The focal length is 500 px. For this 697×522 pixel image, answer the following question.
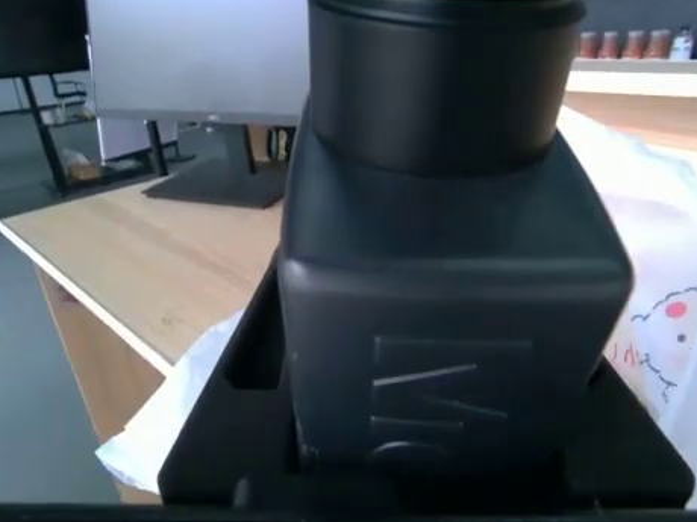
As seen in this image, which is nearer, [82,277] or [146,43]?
[82,277]

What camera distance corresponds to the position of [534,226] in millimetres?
57

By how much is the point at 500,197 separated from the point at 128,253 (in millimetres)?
574

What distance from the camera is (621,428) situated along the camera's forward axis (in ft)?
0.241

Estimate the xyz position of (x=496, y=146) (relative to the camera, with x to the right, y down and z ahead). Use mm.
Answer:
(18, -14, 61)

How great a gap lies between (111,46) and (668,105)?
775 mm

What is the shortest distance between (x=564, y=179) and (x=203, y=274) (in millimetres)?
487

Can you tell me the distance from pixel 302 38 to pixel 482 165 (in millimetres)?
606

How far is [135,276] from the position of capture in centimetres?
51.6

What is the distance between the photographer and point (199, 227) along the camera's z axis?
2.071ft

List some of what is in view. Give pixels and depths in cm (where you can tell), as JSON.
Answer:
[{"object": "black pump bottle", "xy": [453, 289], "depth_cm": 5.3}, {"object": "monitor", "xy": [188, 47], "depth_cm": 71.3}, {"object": "bag", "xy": [658, 274]}]

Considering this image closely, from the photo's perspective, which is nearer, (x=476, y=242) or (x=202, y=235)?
(x=476, y=242)

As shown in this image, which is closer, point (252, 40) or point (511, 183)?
point (511, 183)

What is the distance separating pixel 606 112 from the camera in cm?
52.2

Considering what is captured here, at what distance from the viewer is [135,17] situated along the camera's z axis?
748 millimetres

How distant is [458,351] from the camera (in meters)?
0.059

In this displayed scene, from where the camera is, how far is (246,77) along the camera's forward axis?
67.0 cm

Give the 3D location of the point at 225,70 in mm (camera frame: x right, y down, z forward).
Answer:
(-168, -262, 687)
